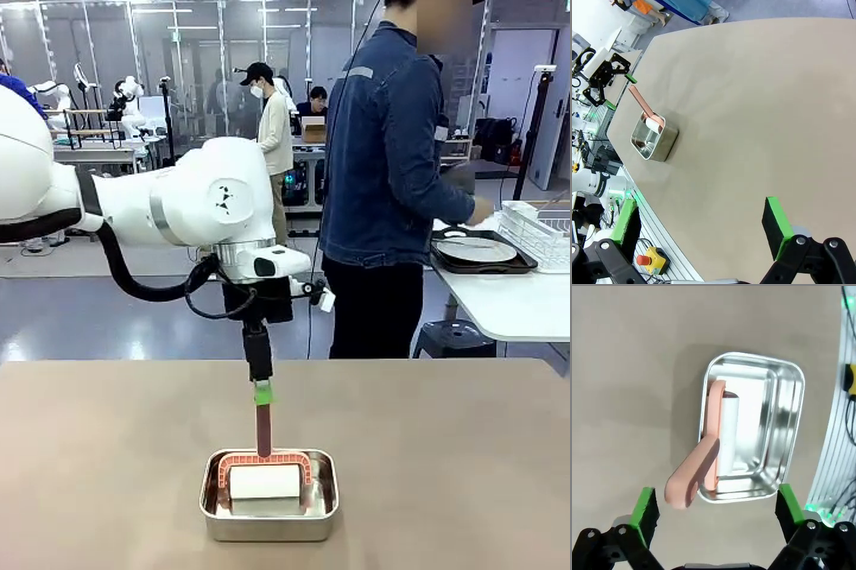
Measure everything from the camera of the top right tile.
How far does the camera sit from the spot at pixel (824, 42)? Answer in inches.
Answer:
14.9 inches
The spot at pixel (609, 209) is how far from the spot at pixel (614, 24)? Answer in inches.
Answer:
202.7 inches
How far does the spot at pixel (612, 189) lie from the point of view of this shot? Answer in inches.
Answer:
38.8 inches
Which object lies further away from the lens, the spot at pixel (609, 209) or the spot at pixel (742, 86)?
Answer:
the spot at pixel (609, 209)
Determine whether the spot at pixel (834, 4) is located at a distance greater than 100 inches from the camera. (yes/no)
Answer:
no
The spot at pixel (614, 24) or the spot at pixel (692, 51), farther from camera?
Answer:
the spot at pixel (614, 24)
